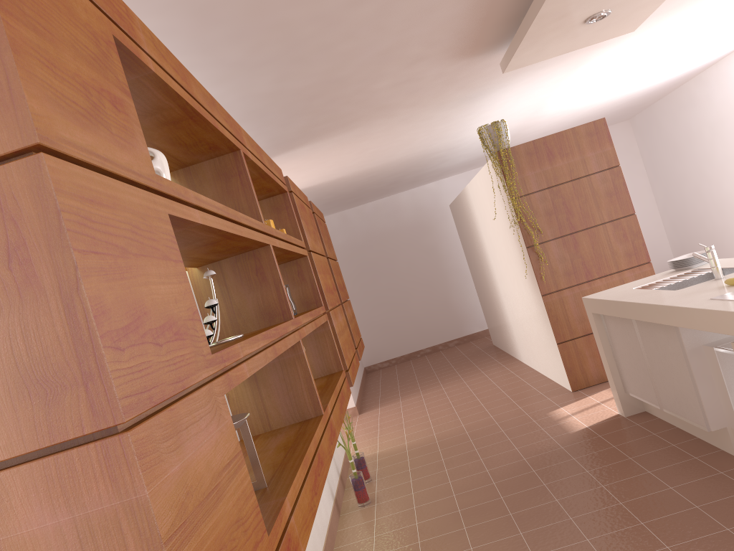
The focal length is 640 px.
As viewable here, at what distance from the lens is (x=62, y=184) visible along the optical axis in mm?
764

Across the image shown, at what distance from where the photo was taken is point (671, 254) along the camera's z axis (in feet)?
31.8

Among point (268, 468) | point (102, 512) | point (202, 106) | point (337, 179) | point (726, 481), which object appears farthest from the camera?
point (337, 179)

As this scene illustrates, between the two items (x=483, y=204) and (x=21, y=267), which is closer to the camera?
(x=21, y=267)

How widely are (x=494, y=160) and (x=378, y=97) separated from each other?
4.27 feet

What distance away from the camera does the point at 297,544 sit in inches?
51.7

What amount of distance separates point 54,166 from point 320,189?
6533 millimetres

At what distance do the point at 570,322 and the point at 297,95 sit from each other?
278 centimetres

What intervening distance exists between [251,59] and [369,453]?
3.27 metres

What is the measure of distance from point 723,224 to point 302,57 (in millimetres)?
6832

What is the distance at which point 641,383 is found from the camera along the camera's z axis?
3695 mm

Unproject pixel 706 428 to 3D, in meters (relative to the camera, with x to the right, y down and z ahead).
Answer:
(1.61, 0.73, 3.02)

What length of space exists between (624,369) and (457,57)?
2202 mm

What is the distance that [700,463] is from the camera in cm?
306

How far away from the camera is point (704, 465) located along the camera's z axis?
3.02 metres

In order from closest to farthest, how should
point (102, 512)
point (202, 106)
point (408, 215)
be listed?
point (102, 512) → point (202, 106) → point (408, 215)

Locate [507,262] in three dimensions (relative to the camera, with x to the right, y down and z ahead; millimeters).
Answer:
(1323, -125, 6000)

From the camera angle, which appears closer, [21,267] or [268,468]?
[21,267]

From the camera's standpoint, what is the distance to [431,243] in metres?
9.77

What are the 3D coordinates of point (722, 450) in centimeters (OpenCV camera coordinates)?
(175, 86, 313)

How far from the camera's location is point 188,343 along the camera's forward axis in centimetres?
104

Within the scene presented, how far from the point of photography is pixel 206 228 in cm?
143
